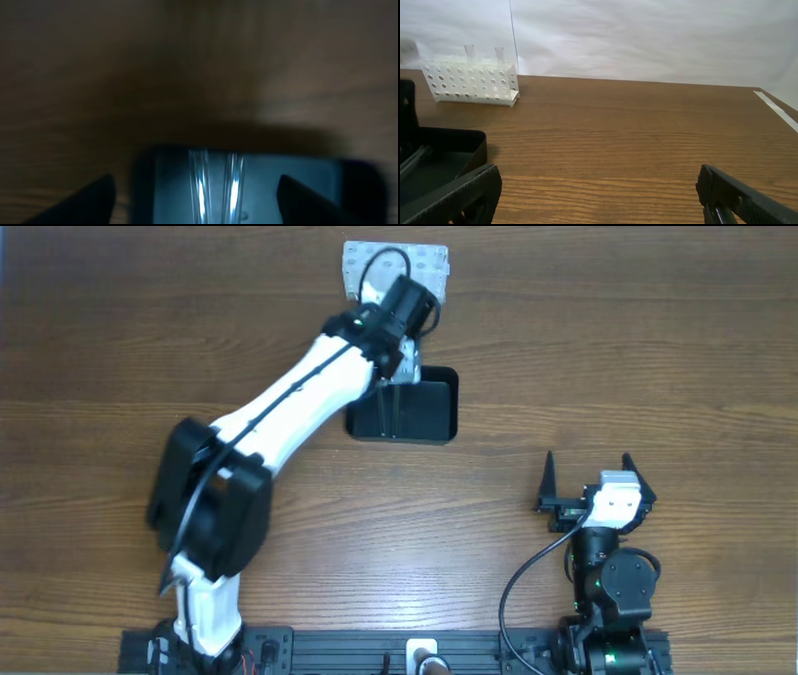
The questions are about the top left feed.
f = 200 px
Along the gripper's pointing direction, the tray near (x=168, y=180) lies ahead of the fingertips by 6.4 cm.
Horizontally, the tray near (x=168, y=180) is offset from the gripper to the left.
